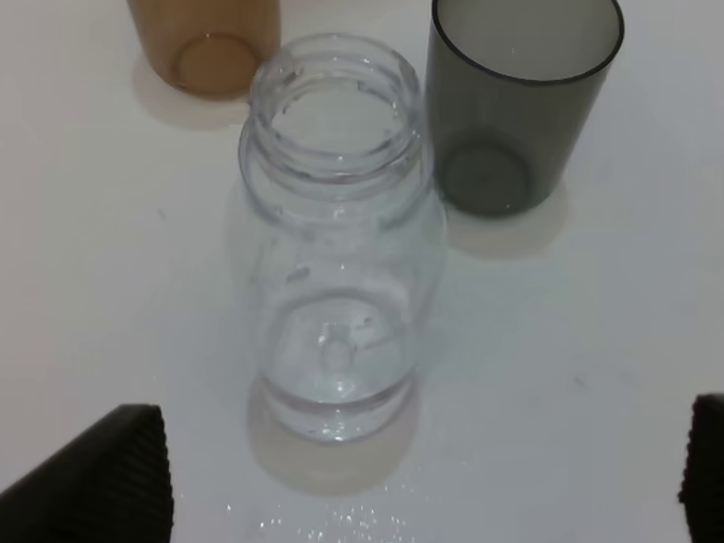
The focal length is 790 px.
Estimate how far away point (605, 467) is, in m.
0.298
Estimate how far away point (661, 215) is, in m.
0.370
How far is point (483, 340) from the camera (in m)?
0.327
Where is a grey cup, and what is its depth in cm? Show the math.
Pixel: (506, 12)
Edge pixels: (430, 46), (586, 117)
Span in the image = √((586 - 430)² + (117 - 46)²) = 171 px
True span ≈ 6.8 cm
Depth = focal length × true span / span in the image = 790 × 6.8 / 171 = 31.4 cm
